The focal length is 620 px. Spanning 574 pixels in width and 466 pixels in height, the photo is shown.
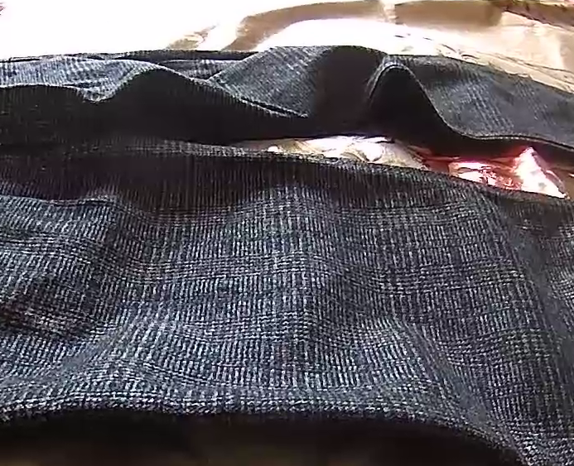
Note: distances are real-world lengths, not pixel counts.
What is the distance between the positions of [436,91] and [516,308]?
0.243 m

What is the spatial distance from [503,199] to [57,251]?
0.226 metres

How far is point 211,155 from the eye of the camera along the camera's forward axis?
0.310m

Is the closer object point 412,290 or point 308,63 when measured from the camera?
point 412,290

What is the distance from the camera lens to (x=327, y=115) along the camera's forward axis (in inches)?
14.77

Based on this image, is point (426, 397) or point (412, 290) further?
point (412, 290)

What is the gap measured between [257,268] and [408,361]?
78 millimetres

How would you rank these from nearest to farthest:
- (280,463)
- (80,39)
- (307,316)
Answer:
(280,463)
(307,316)
(80,39)

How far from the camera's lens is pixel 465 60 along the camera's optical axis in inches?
20.25

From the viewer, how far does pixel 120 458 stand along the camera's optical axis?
6.92 inches

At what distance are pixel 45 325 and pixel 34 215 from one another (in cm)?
6.7

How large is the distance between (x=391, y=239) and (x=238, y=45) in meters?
0.297

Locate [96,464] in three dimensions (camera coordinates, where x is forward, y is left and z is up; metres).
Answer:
(0.172, 0.057, -0.071)

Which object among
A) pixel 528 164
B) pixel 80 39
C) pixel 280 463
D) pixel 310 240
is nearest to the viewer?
pixel 280 463

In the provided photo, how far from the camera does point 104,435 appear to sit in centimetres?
17.9

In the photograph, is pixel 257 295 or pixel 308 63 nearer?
pixel 257 295

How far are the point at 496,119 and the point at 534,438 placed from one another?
10.42 inches

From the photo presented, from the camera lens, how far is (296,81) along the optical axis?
1.281 ft

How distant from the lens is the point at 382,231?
11.67 inches

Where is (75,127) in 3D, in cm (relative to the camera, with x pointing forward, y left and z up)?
(31.0, 10.9, 5.9)

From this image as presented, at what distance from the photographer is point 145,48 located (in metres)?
0.491

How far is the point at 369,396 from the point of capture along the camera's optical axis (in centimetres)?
18.8

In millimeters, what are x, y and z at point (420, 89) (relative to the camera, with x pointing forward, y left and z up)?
(380, -86, 92)
